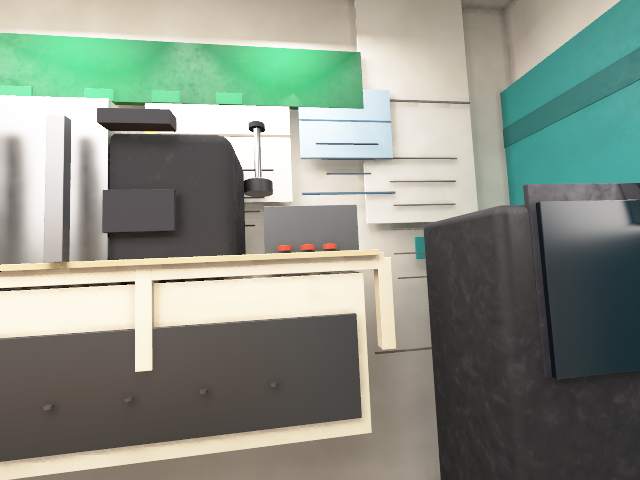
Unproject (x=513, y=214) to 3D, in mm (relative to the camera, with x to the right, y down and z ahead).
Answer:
(506, -67, 728)

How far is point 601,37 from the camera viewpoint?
1.177 meters

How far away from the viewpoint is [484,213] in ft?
2.561

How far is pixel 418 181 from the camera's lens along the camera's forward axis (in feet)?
4.995

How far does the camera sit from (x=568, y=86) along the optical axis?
4.322 feet

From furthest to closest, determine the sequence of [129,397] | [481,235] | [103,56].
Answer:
[103,56] → [129,397] → [481,235]

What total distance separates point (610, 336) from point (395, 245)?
936 mm

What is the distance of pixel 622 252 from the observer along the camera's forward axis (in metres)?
0.743

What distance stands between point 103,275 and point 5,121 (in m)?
0.599

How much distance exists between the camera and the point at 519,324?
0.708 m

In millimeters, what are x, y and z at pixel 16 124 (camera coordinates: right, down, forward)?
(-984, -374, 901)

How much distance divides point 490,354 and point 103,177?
4.304ft

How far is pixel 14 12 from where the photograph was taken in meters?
1.400

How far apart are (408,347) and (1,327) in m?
1.643

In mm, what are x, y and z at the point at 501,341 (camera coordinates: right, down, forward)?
(477, 267, 731)

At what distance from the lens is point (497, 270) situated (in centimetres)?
73.8

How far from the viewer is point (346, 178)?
5.119 ft

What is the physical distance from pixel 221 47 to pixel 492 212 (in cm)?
148.8

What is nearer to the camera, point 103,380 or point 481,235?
point 481,235

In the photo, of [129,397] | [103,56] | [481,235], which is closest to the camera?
[481,235]

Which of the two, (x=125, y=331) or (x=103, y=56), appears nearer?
(x=125, y=331)

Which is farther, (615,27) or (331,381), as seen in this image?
(615,27)

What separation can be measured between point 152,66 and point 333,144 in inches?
38.10
